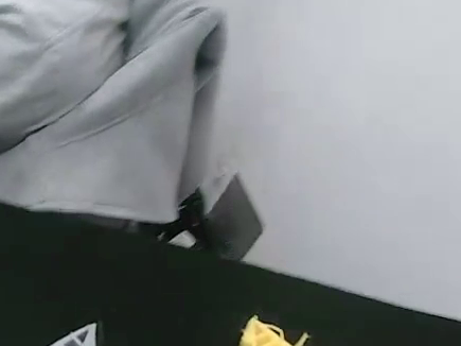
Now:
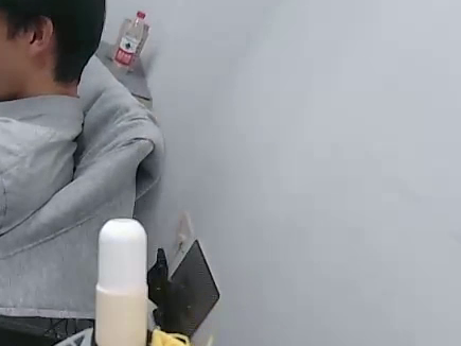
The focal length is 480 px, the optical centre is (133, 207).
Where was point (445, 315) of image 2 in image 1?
out of view
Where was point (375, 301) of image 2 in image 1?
out of view
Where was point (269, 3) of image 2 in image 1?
out of view
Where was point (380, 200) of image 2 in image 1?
out of view
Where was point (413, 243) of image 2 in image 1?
out of view
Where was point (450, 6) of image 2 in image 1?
out of view
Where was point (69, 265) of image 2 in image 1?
[125, 162]
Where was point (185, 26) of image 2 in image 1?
out of view
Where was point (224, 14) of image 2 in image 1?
out of view
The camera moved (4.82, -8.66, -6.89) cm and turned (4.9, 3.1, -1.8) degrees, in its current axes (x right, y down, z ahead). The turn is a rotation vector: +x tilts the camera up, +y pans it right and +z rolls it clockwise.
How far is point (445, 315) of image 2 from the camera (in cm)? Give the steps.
Same point in image 1: out of view, so can't triangulate
Depth by eye ≈ 68.4 cm
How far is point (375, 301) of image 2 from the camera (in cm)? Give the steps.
Same point in image 1: out of view, so can't triangulate
Depth by eye ≈ 79.4 cm
